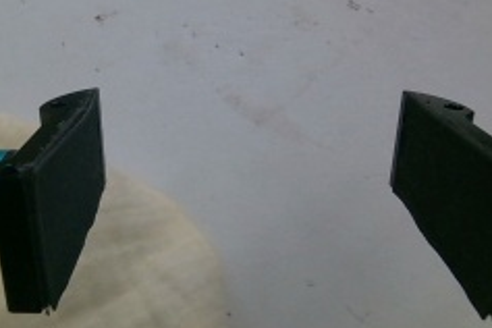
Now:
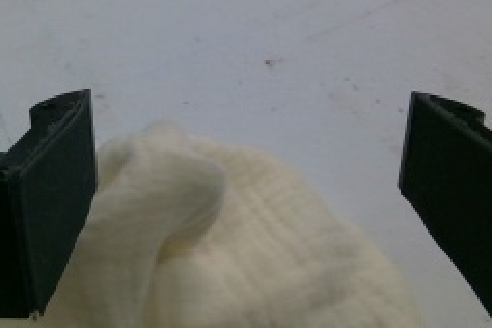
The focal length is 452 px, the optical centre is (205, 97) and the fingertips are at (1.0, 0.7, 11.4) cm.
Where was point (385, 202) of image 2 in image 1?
[215, 164]
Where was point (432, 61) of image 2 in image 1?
out of view
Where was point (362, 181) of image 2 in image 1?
[189, 141]
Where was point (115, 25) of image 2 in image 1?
out of view
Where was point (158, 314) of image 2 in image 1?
out of view
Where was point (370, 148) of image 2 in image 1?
[203, 101]
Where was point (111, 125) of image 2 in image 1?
out of view
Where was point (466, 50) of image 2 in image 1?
out of view
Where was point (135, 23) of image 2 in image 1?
out of view
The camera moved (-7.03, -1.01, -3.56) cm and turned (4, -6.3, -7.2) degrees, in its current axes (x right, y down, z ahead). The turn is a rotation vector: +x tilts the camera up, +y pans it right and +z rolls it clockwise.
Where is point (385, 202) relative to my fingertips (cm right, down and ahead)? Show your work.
Same point in image 1: (215, 164)
Lens distortion: small
With the camera's turn undone = (215, 164) rotated by (-4, 6.3, 7.2) degrees = (255, 201)
Disparity in x = 255 - 385 = -130 px
Pixels from centre = 255 - 205 = 50 px
Depth = (focal length * move right - pixels from centre * move ahead) / disparity = (452 * (-7.03) - 50 * (-3.56)) / (-130) = (-3177.56 - (-178)) / (-130) = -2999.56 / (-130) = 23.1 cm
Right of the camera = (x - centre x) * depth / focal length = (385 - 205) * 23.1 / 452 = 9.2 cm
Down from the camera = (y - centre y) * depth / focal length = (202 - 97) * 23.1 / 452 = 5.4 cm
From the fingertips = (right, down, depth) - fingertips = (9.2, 5.4, 23.1) - (1.0, 0.7, 11.4) = (8.2, 4.7, 11.7) cm
Would the fingertips close on that exact spot? no
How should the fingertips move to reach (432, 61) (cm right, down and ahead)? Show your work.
Same point in image 1: out of view, so can't triangulate
Depth by eye: about 29.9 cm
Right of the camera = (x - centre x) * depth / focal length = (432 - 205) * 29.9 / 452 = 15.0 cm
Down from the camera = (y - centre y) * depth / focal length = (61 - 97) * 29.9 / 452 = -2.4 cm
From the fingertips = (right, down, depth) - fingertips = (15.0, -2.4, 29.9) - (1.0, 0.7, 11.4) = (14.0, -3.1, 18.5) cm
Would the fingertips close on that exact spot? no
